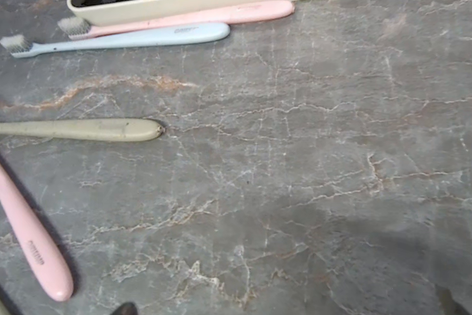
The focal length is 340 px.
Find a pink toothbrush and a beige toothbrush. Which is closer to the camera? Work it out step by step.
Pink toothbrush: at (268, 9), depth ~ 25.2 cm
Beige toothbrush: at (101, 129), depth ~ 22.9 cm
Compare the depths: 22.9 < 25.2
Closer to the camera: beige toothbrush
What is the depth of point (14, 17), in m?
0.308
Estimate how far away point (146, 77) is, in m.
0.253
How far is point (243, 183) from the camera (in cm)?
20.5
